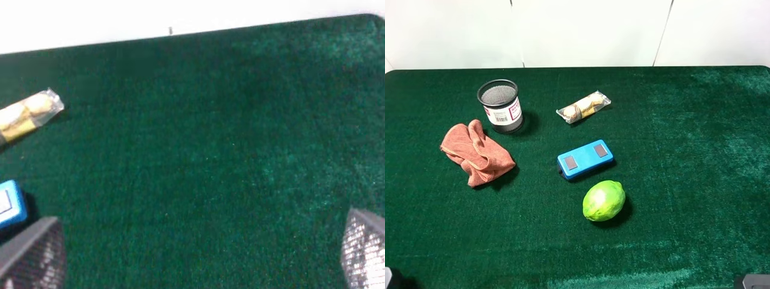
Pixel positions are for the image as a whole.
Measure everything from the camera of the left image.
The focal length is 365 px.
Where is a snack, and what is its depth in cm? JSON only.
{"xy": [27, 115], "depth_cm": 53.8}
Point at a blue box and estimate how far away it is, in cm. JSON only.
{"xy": [9, 205], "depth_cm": 42.5}
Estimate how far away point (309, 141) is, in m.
0.483
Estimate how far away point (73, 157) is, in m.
0.498
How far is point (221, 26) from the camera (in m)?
0.665
